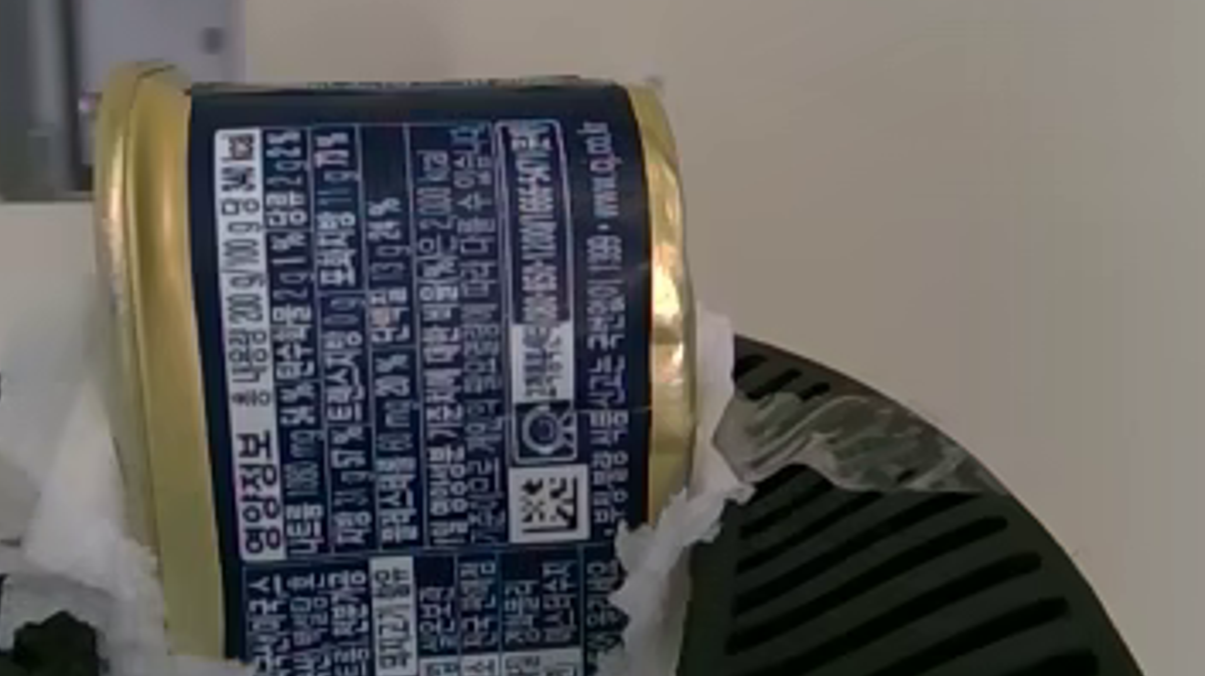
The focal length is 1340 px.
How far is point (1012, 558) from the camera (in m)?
0.10
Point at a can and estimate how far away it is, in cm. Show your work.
Pixel: (401, 305)
Opposite edges: (157, 556), (660, 511)
Size in pixels = √((660 - 157)² + (556 - 511)²) = 505 px
Real size ≈ 4.1 cm
Depth = focal length × real size / size in pixels = 1340 × 4.1 / 505 = 10.9 cm
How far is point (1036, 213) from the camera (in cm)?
21.1
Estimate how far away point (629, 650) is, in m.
0.11
